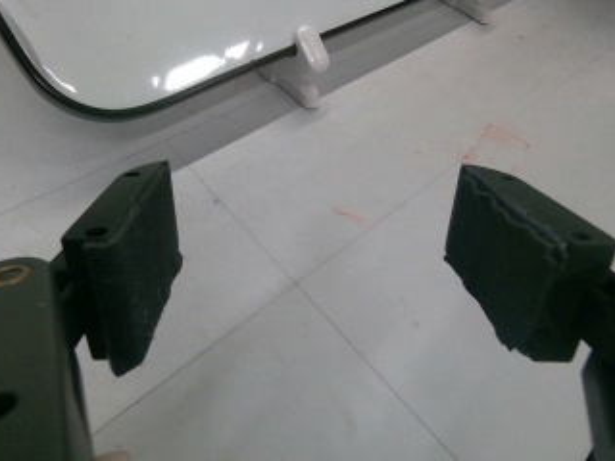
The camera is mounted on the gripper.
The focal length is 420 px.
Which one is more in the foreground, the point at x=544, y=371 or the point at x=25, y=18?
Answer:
point at x=25, y=18
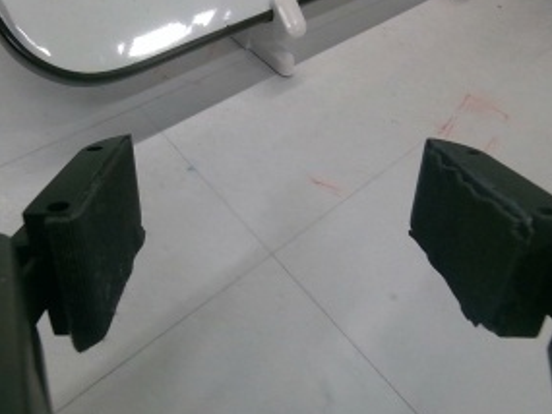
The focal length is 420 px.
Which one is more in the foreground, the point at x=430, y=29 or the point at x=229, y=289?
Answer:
point at x=229, y=289
